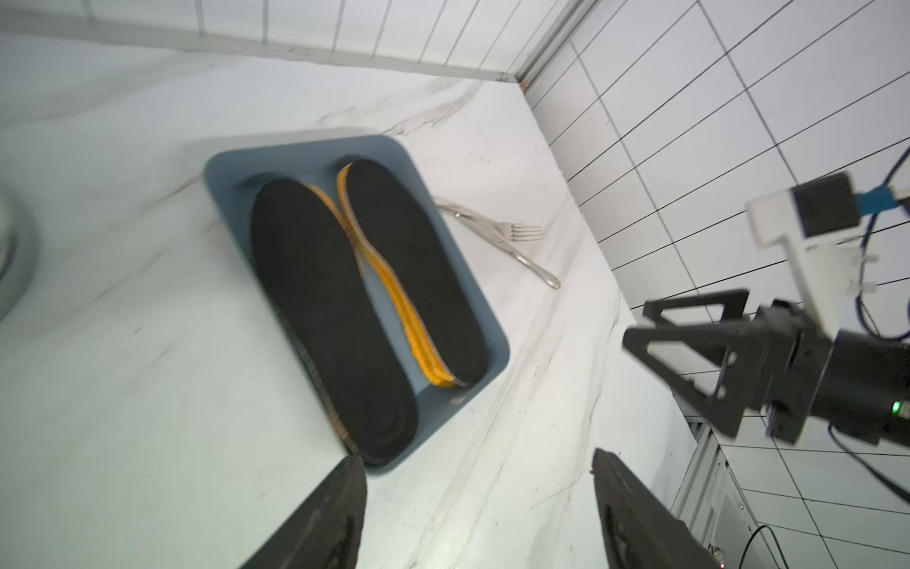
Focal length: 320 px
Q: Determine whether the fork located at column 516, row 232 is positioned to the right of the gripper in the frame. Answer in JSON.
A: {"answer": true}
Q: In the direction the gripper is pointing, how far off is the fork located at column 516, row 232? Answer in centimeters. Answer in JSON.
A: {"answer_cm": 38.9}
